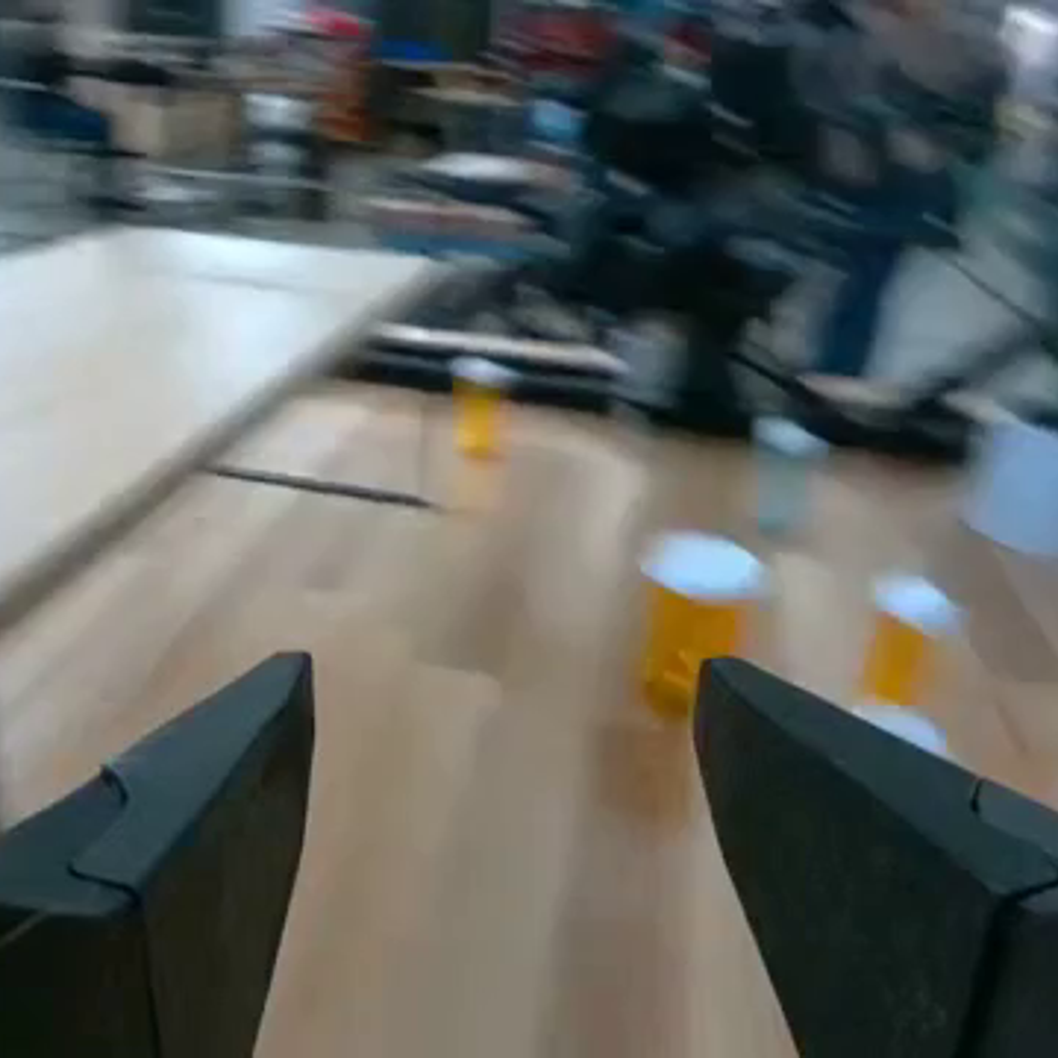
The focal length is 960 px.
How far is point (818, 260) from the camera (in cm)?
54.9
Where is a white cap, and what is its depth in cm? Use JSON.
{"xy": [700, 568], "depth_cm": 38.7}
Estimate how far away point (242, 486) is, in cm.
58.8
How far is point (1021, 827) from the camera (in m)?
0.067
